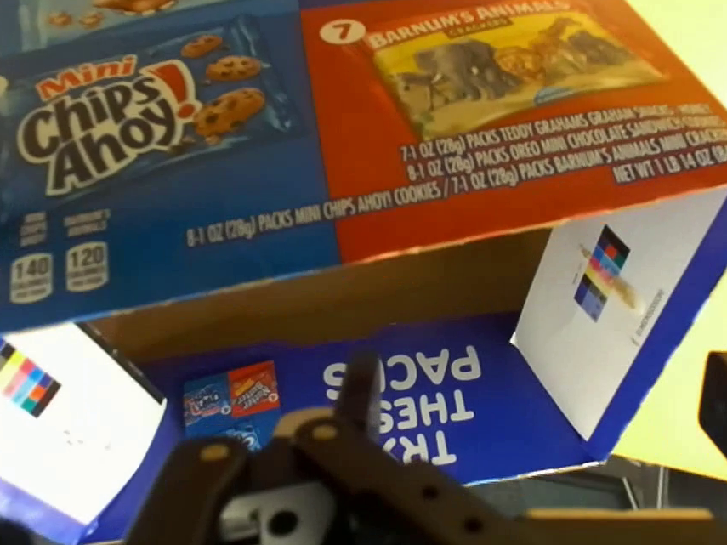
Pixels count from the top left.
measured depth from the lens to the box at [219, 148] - 189 millimeters
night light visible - nope
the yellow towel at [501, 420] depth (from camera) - no yellow towel visible
